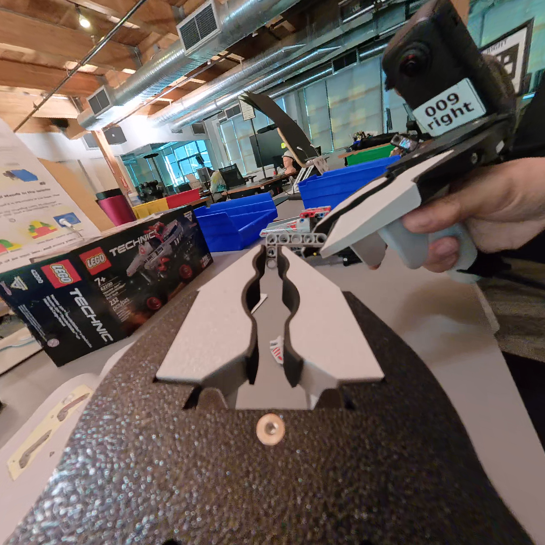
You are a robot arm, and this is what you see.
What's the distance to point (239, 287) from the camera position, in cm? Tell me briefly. From the viewpoint of this photo, point (239, 287) is 9.8 cm away.
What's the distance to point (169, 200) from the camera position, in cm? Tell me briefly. From the viewpoint of this photo, point (169, 200) is 206.5 cm away.
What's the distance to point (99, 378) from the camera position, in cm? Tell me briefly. From the viewpoint of this photo, point (99, 378) is 25.4 cm away.
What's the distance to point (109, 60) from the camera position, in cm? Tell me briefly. From the viewpoint of this photo, point (109, 60) is 391.2 cm away.
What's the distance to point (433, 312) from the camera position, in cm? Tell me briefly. From the viewpoint of this photo, point (433, 312) is 23.0 cm away.
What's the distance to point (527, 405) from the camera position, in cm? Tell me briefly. From the viewpoint of this photo, point (527, 405) is 15.2 cm away.
